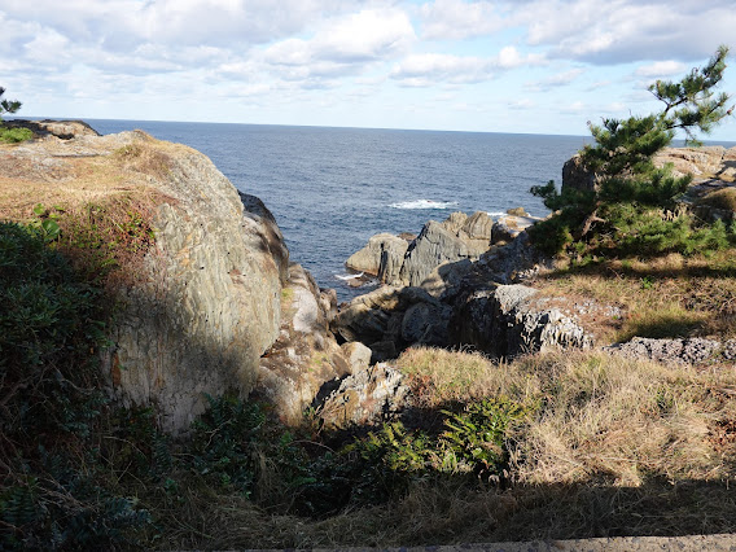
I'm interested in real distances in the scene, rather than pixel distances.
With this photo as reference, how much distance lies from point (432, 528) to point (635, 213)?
13.3 m

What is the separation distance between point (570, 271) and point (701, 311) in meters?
4.38

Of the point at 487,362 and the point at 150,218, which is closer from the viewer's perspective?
the point at 150,218

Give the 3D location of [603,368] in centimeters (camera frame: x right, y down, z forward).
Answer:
(354, 140, 735)

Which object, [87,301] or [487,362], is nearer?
[87,301]

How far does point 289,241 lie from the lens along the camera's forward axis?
47.5 meters

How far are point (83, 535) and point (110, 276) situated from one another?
14.2 feet

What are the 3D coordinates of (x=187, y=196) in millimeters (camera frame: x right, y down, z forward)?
(-4616, -2038, 12811)

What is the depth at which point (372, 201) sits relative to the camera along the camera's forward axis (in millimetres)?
69700

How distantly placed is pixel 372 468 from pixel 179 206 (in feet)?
21.7

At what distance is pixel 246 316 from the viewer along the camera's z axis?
13095 millimetres

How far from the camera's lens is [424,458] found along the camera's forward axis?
6106 millimetres

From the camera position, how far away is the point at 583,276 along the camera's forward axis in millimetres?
15047

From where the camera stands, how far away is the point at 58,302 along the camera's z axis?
16.9 feet

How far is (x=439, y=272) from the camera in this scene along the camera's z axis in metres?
29.3

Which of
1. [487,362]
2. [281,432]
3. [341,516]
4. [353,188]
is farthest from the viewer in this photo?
[353,188]

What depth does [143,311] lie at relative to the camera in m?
8.32

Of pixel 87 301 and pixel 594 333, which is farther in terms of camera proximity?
pixel 594 333

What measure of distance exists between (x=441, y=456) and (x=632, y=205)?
40.1 feet

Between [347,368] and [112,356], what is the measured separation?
10684 mm

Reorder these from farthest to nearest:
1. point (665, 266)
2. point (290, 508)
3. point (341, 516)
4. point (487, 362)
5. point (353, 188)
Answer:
point (353, 188) > point (665, 266) > point (487, 362) > point (290, 508) > point (341, 516)

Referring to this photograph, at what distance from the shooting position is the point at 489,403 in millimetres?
6544

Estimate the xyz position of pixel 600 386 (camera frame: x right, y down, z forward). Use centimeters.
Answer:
(318, 152, 668)
